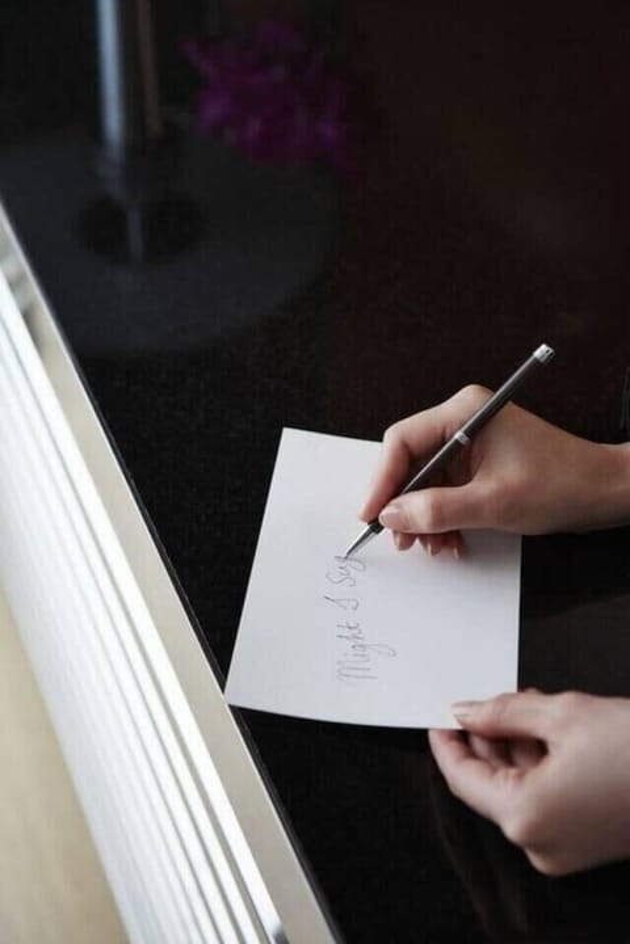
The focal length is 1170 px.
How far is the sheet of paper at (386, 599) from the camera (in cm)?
73.3
